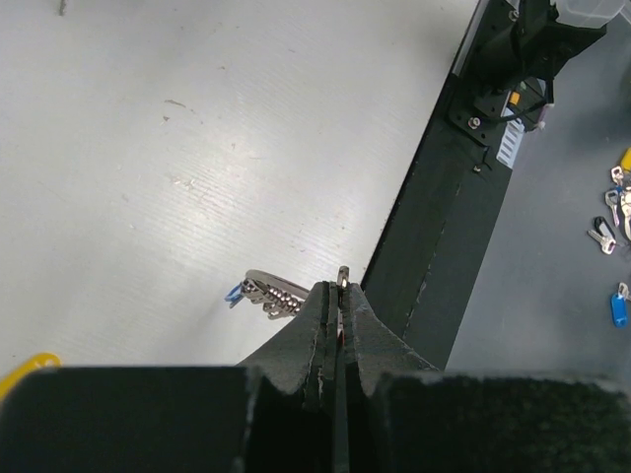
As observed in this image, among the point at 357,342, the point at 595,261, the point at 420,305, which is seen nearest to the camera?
the point at 357,342

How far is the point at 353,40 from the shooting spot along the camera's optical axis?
0.451 meters

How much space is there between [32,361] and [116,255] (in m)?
0.097

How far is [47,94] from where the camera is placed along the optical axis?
35.2 centimetres

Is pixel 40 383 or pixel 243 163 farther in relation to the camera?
pixel 243 163

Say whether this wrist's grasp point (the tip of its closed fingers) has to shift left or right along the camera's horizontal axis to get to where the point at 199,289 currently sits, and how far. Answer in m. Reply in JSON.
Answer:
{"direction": "left", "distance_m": 0.110}

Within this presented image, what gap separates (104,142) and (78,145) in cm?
1.9

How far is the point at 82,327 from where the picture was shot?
0.348 metres

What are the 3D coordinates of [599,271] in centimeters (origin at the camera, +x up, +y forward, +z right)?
(-4.9, 56.4, 39.6)

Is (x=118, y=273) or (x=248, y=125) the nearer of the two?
(x=118, y=273)

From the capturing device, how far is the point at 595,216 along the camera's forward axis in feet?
1.868

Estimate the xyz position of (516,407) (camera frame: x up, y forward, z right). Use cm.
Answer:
(-1.3, 3.1, 1.5)

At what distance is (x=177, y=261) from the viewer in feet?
1.232

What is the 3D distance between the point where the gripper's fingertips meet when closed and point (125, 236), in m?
0.272

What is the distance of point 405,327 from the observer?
0.447 m

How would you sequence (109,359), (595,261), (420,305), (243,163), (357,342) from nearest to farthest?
(357,342) < (109,359) < (243,163) < (420,305) < (595,261)

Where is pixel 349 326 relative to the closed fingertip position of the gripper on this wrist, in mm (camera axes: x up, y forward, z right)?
(-1, -49, -1)

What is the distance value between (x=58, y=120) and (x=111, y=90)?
0.158 ft

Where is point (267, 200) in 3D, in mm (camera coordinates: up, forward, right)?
(34, 407, -44)

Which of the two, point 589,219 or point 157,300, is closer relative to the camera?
point 157,300

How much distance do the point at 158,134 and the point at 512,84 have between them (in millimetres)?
394

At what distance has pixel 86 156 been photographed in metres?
0.358

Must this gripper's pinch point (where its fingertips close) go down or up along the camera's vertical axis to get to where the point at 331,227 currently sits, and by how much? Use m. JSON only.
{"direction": "up", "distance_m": 0.029}

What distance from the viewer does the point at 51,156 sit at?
349 millimetres

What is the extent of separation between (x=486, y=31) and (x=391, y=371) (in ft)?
1.825

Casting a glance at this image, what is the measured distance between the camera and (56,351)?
341 mm

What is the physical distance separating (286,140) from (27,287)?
24.5 centimetres
